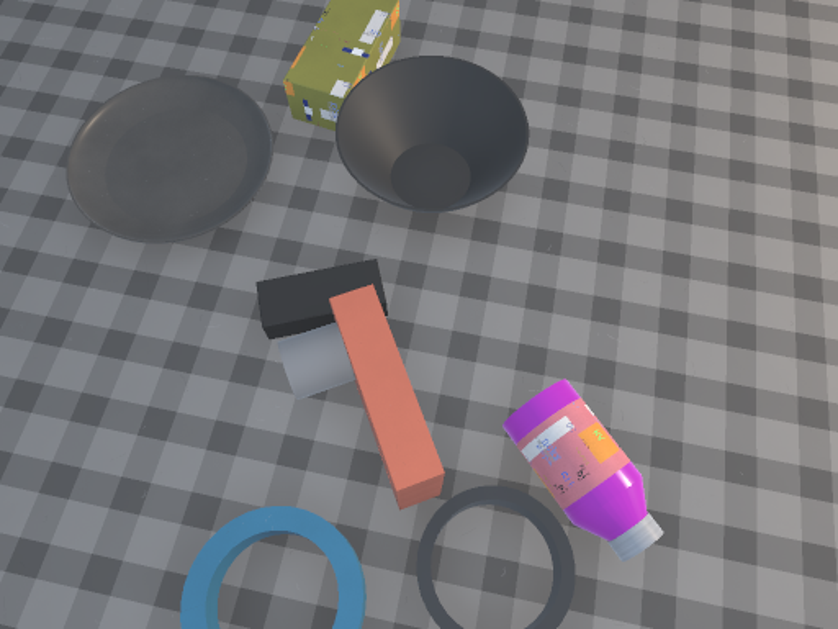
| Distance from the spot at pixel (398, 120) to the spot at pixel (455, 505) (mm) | 296 mm |
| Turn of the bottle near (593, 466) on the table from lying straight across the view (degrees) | 57 deg |
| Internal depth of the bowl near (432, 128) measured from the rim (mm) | 56 mm |
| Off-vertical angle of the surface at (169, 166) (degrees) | 90 deg |
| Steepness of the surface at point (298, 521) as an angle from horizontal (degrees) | 0 deg |
